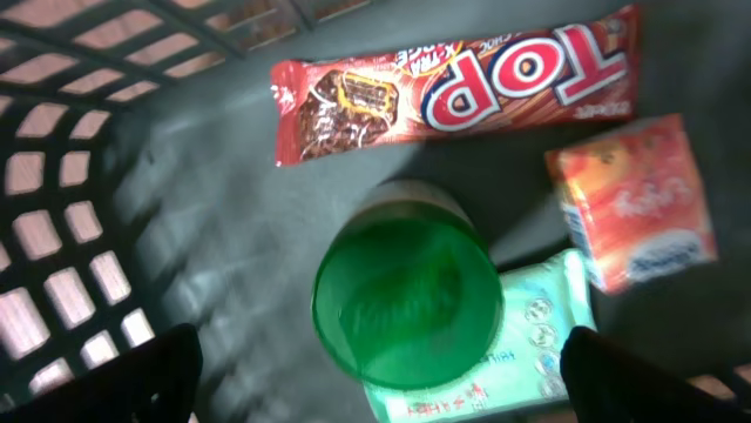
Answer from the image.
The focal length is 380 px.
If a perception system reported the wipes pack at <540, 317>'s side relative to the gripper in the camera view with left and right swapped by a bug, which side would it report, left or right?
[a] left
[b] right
a
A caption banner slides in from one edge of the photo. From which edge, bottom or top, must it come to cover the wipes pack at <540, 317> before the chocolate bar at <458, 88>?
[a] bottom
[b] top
a
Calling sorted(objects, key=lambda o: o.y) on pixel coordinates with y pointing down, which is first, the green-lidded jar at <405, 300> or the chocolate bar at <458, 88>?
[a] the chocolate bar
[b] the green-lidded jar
a
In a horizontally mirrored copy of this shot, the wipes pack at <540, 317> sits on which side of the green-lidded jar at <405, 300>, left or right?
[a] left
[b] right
a
